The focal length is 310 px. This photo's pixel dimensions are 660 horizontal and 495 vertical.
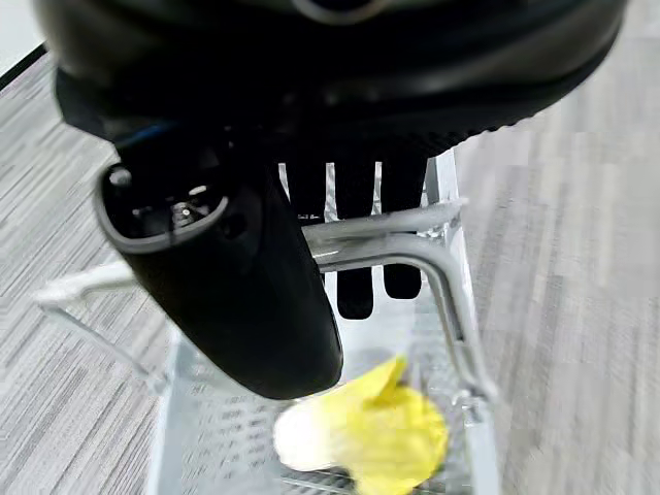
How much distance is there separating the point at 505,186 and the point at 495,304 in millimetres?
320

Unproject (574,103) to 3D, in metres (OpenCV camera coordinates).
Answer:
(0.672, -0.420, 0.842)

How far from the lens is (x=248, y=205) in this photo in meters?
0.060

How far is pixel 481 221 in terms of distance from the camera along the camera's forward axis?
0.734 m

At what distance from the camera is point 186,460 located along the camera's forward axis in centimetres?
25.2

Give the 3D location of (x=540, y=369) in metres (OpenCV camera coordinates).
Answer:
(0.380, 0.200, 0.555)

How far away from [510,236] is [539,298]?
152 mm

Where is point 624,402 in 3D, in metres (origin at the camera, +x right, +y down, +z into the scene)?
(0.487, 0.239, 0.503)

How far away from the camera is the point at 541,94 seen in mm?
56

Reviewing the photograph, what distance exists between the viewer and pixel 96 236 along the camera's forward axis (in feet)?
3.385

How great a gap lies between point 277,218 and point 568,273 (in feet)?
2.467

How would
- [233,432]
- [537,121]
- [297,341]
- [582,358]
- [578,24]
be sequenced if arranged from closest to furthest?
1. [578,24]
2. [297,341]
3. [233,432]
4. [582,358]
5. [537,121]

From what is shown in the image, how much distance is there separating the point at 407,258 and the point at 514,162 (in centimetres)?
87.1

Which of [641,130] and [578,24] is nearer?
[578,24]

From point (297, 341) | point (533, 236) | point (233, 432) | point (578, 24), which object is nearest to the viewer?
point (578, 24)

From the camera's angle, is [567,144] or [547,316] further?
[567,144]

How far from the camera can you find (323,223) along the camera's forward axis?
101 mm

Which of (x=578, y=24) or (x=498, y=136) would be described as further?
(x=498, y=136)

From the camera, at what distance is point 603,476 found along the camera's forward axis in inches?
18.24

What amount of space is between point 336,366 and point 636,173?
95.7cm

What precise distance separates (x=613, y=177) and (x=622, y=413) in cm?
51.7

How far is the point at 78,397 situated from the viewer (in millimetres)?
755

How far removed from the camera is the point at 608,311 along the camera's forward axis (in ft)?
1.890
